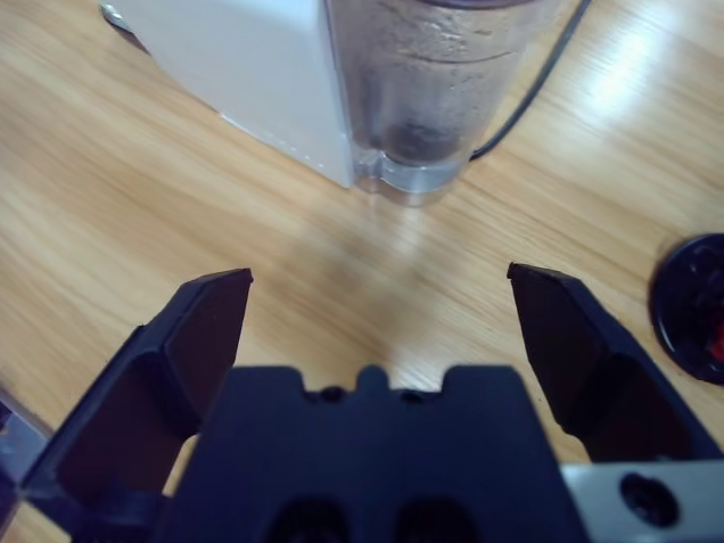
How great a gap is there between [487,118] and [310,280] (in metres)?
0.154

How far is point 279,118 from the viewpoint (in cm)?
21.4

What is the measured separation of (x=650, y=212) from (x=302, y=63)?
0.264m

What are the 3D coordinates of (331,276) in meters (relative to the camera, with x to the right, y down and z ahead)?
(-0.022, 0.004, 0.251)

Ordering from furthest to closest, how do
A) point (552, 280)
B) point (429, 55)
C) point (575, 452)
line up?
point (575, 452) > point (429, 55) > point (552, 280)

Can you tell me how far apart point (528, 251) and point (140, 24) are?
290 mm

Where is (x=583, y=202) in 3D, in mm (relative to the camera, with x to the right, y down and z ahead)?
(166, -52, 250)

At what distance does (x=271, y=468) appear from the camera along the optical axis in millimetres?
44

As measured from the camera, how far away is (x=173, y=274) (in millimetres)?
257

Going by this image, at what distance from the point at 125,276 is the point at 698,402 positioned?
1.399 ft

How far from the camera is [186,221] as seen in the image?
26.4 centimetres

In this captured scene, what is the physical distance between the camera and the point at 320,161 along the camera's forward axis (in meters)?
0.240

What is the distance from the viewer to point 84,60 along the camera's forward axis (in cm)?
29.6

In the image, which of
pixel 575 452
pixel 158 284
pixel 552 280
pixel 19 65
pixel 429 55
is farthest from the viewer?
pixel 19 65

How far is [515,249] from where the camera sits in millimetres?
247

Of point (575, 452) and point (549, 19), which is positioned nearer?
point (549, 19)

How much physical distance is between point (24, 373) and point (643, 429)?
0.364 metres

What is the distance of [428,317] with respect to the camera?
0.242 meters

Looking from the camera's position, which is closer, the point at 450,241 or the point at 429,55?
the point at 429,55

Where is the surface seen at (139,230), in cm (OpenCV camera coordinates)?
(-17.0, -3.1, 26.5)

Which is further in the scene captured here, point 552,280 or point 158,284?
point 158,284

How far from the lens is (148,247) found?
0.262 metres

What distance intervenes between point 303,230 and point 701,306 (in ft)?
0.944
